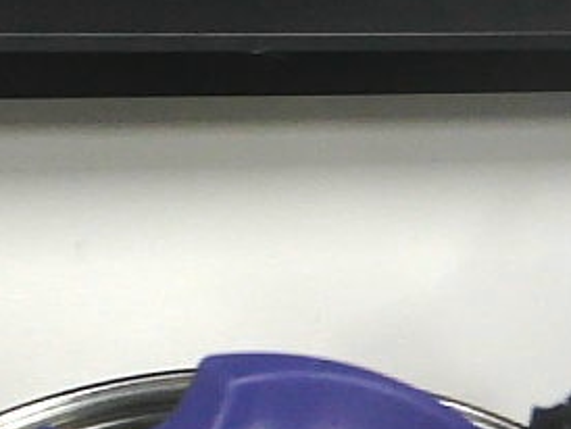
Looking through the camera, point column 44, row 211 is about 41.4 centimetres away.
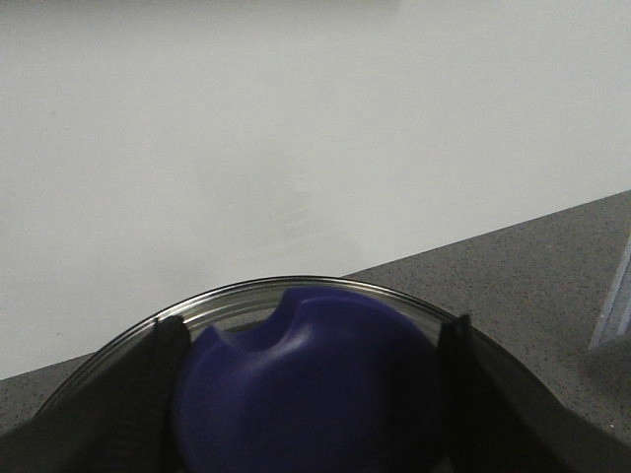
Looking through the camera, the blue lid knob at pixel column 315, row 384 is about 10.3 centimetres away.
